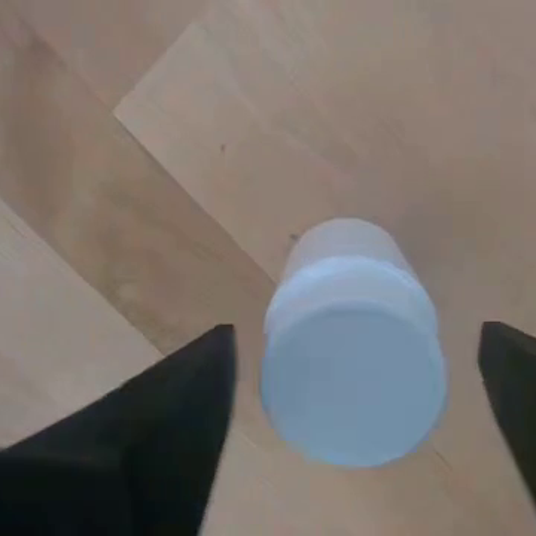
<question>will need to grip the pill bottle at (352, 358), how wide is it
Use millimetres. A rough figure will do.</question>
<answer>36</answer>
